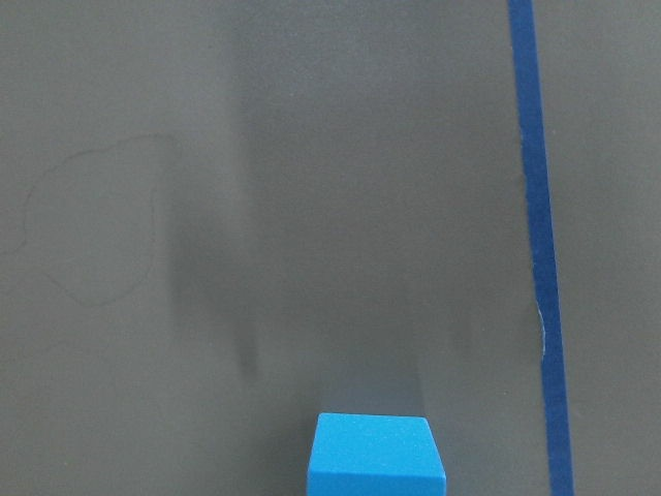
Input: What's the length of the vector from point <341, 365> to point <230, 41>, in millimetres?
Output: 149 millimetres.
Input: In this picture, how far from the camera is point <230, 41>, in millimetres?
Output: 205 millimetres.
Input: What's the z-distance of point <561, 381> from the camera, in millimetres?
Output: 208 millimetres.
